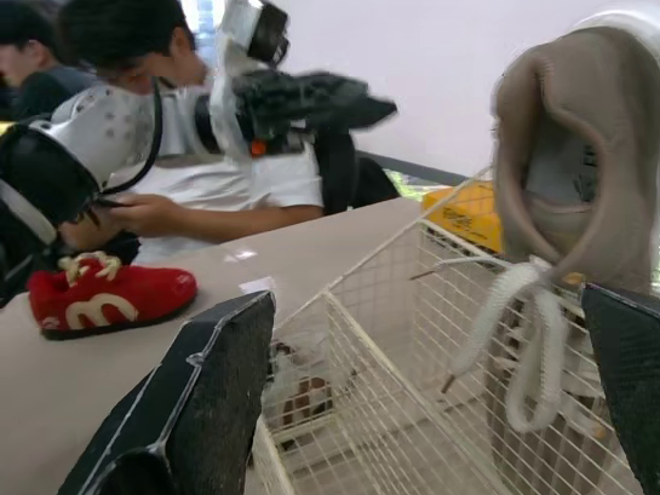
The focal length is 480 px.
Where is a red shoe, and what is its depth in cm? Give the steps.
Pixel: (103, 293)
Edge pixels: (107, 256), (119, 330)
Size in pixels = sqrt((119 - 107)^2 + (330 - 256)^2) = 75 px
Actual size ≈ 8.1 cm
Distance = focal length * actual size / size in pixels = 480 * 8.1 / 75 = 51.8 cm
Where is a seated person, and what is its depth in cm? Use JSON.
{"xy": [135, 69], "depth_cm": 89.6}
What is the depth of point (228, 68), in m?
0.338
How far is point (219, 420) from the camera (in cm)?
7.1
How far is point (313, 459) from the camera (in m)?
0.357
